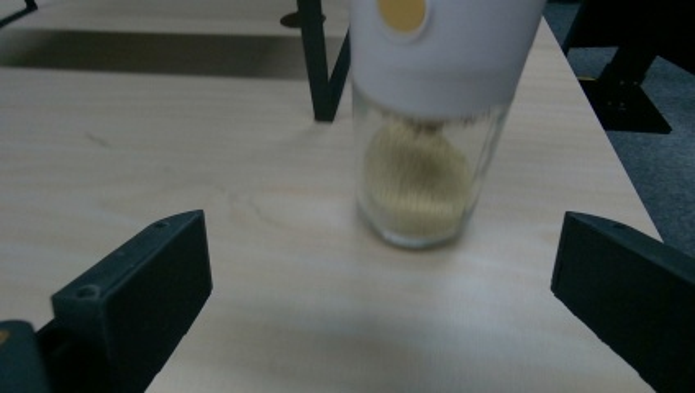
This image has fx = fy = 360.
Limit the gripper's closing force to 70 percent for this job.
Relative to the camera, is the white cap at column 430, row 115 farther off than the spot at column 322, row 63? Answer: nope
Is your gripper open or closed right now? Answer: It's open.
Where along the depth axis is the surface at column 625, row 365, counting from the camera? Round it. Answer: ~12 cm
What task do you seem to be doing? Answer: I seem to be reaching to grasp a container on the table.
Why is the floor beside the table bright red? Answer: It isn't red; it's a dark blue-grey.
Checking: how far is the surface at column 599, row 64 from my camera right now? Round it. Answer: ~122 cm
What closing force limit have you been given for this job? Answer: 70 percent
